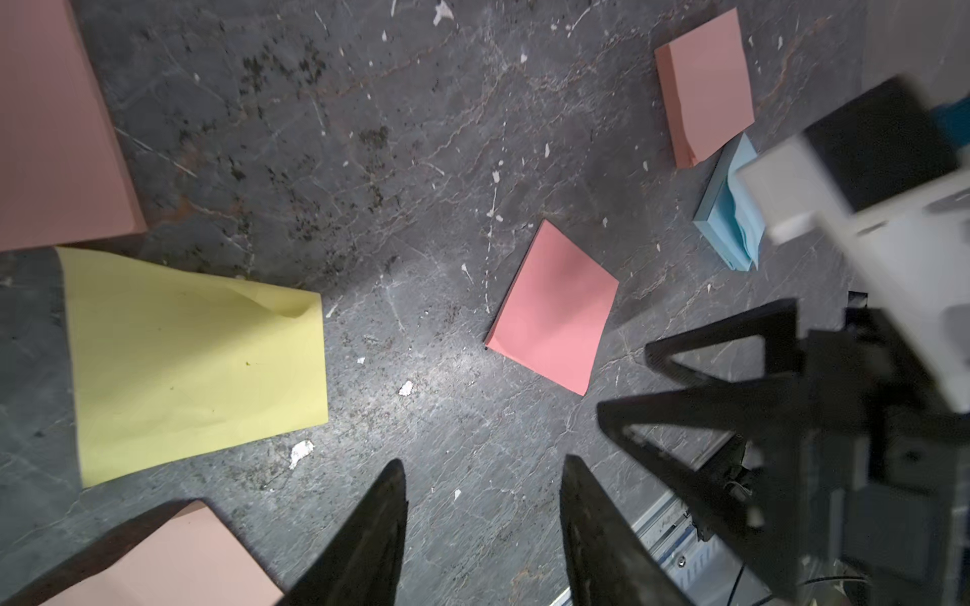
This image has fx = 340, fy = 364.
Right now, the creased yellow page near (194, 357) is 11 cm from the gripper tips.
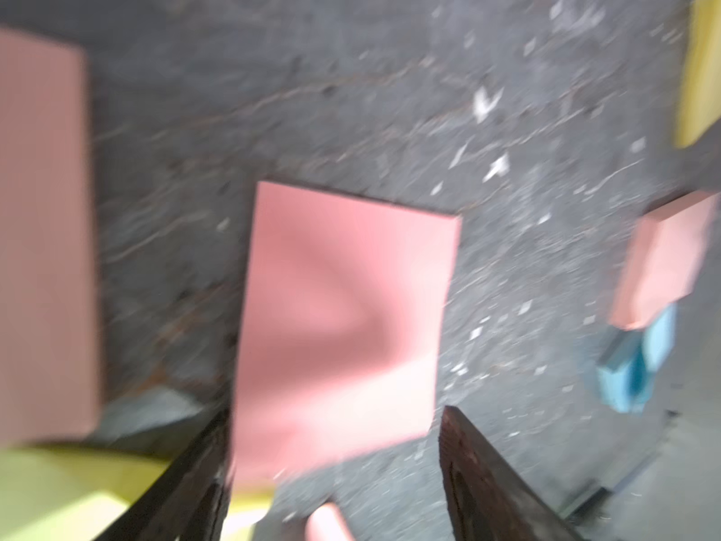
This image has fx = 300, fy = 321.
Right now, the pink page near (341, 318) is 3 cm from the gripper tips.
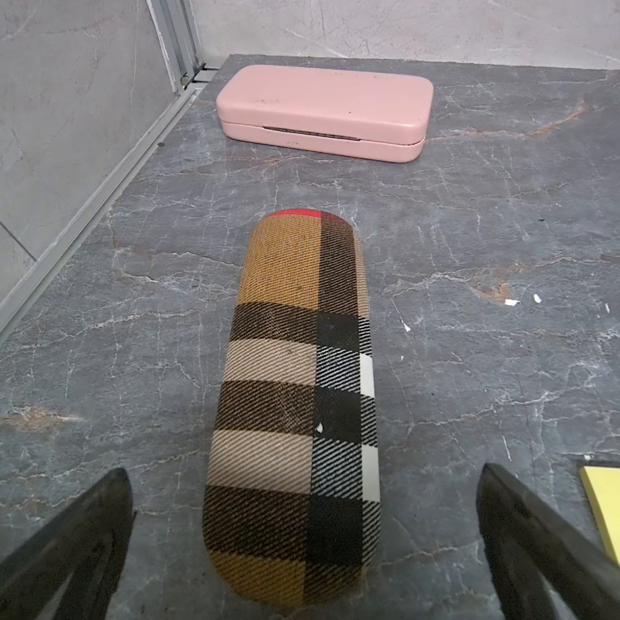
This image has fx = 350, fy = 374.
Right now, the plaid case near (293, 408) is 3 cm from the gripper tips.
